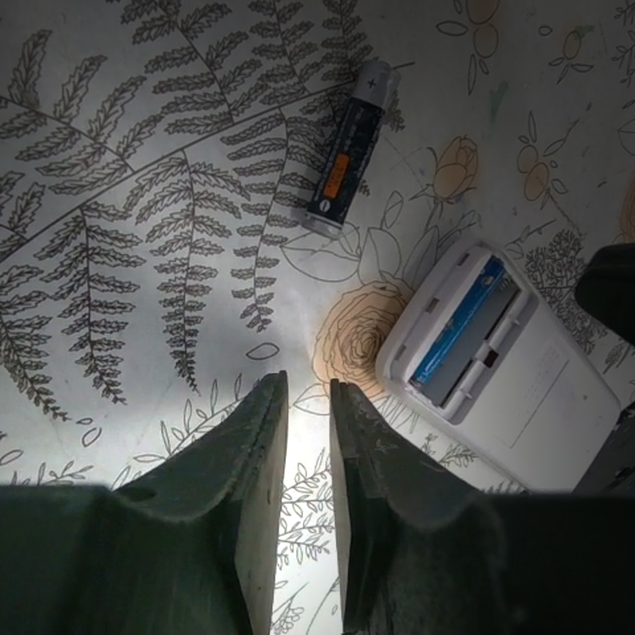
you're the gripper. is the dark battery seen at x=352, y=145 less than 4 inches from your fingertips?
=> yes
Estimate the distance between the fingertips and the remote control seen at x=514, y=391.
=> ~3.0 inches
